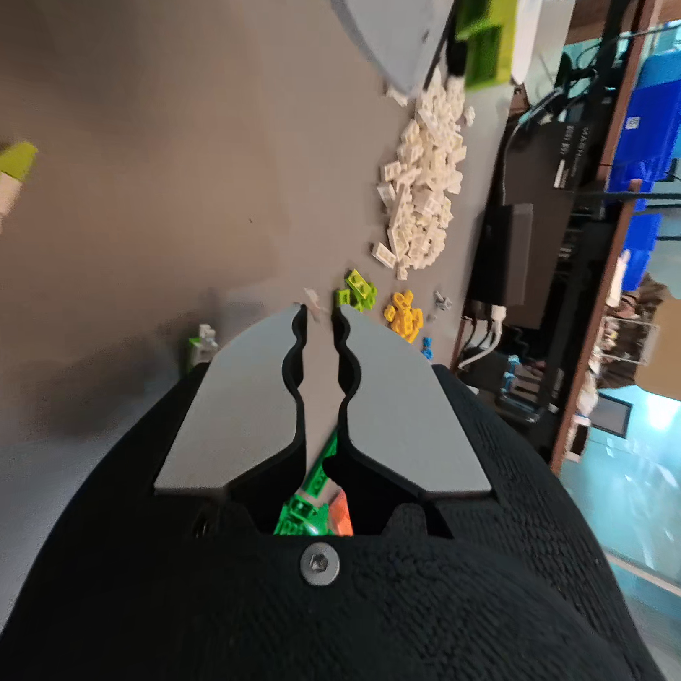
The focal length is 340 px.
Identify whichever of the point at (602, 554) and the point at (474, 183) lies farther from the camera.
The point at (474, 183) is the farther one.

I'd like the distance from the camera to the point at (423, 450).
Around 0.073 meters.

Say which is more distant from the camera: the point at (46, 365) or the point at (488, 671).
My answer is the point at (46, 365).

Between the point at (46, 365) and the point at (488, 671), what's the distance?
About 0.111 meters, straight-line.

